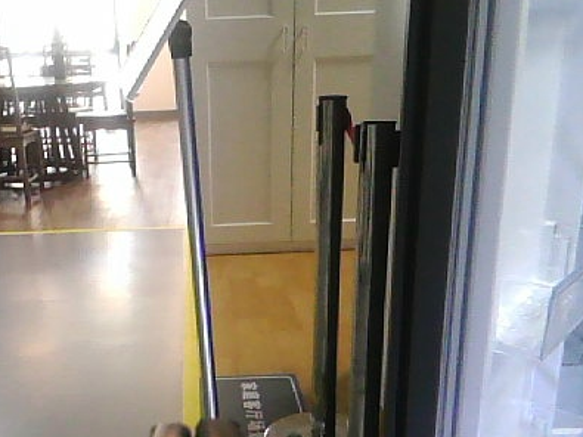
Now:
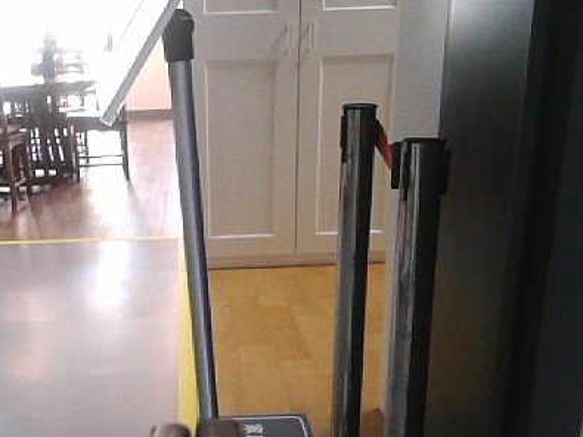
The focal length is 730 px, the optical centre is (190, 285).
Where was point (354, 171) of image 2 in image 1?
[329, 155]
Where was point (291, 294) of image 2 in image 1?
[286, 276]
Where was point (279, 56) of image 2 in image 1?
[275, 58]
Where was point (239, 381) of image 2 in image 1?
[237, 349]
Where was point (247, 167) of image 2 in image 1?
[245, 160]
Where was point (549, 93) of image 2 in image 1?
[419, 76]
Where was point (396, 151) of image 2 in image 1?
[357, 131]
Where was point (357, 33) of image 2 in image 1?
[347, 36]
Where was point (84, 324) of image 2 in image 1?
[96, 302]
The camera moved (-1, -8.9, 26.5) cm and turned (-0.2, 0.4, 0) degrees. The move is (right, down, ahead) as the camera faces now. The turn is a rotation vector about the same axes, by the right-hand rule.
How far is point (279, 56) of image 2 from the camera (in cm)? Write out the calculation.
Same point in image 1: (275, 58)
Lens distortion: small
With the camera's turn undone = (275, 58) rotated by (0.2, -0.4, 0) degrees = (270, 55)
Disparity in x = 270 - 279 = -9 px, too small to triangulate
Estimated depth ≈ 316.4 cm
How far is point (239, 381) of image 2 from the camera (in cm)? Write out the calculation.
Same point in image 1: (237, 349)
Lens distortion: small
With the camera's turn undone = (237, 349) rotated by (0.2, -0.4, 0) degrees = (232, 346)
Disparity in y = 346 - 381 = -35 px
Pixels from centre = 346 - 285 = 61 px
Depth = (focal length × move down - pixels from centre × move ahead) / disparity = (730 × (-8.9) - 61 × 26.5) / (-35) = (-6497 - 1616.5) / (-35) = -8113.5 / (-35) = 231.8 cm
